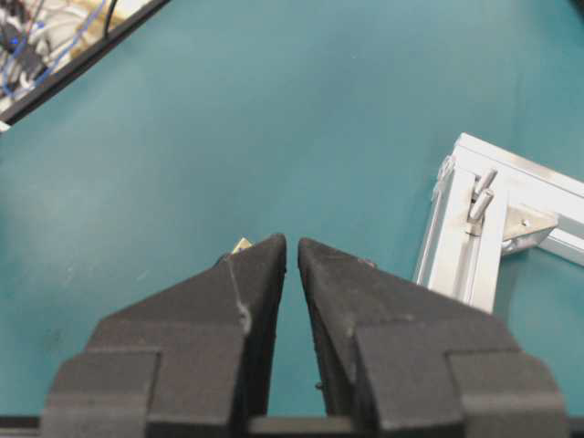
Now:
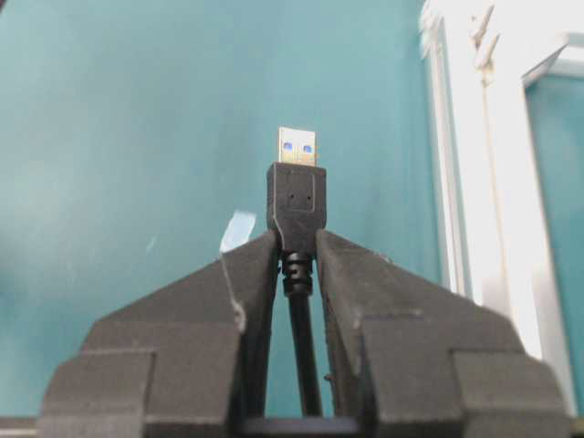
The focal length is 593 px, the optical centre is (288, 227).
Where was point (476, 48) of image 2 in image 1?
[471, 204]
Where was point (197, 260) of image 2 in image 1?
hidden
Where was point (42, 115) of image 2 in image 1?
[98, 149]
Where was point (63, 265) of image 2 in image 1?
[64, 269]
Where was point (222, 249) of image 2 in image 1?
hidden
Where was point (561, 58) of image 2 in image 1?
[551, 236]
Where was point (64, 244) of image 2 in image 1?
[72, 252]
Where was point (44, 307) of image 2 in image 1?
[35, 296]
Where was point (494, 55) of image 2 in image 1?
[486, 213]
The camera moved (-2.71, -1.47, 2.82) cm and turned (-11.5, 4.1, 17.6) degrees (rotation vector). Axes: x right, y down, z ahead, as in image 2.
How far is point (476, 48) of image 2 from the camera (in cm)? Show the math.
Match in image 1: (471, 204)
Lens distortion: small
With the camera's turn undone = (471, 204) rotated by (11.5, -4.1, -17.6) degrees = (398, 36)
Parallax in x = 398 - 476 = -78 px
Pixels from centre = 398 - 288 = 110 px
Depth = (focal length * move right - pixels from centre * move ahead) / parallax = (593 * (-2.71) - 110 * 2.82) / (-78) = (-1607.03 - 310.2) / (-78) = -1917.23 / (-78) = 24.6 cm
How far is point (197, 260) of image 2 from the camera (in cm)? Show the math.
Match in image 1: hidden, so can't triangulate
Depth ≈ 21.8 cm
